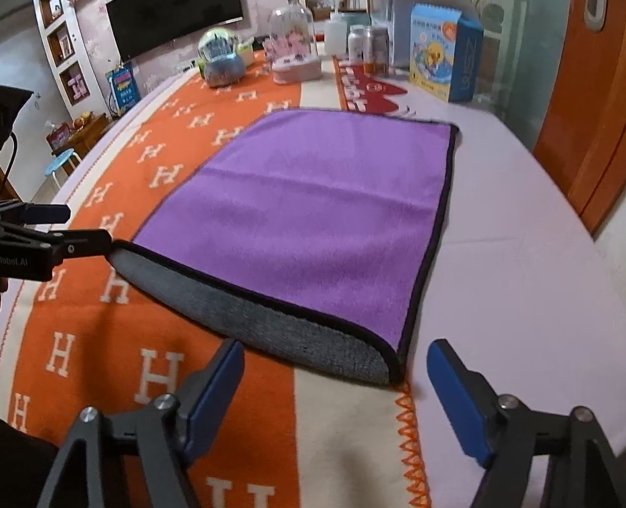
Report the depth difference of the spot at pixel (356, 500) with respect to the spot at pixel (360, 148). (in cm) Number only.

-20.3

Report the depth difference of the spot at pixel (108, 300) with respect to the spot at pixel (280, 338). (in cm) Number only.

6.0

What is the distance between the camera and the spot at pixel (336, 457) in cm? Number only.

14.1

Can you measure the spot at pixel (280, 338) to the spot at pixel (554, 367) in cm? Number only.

20.4

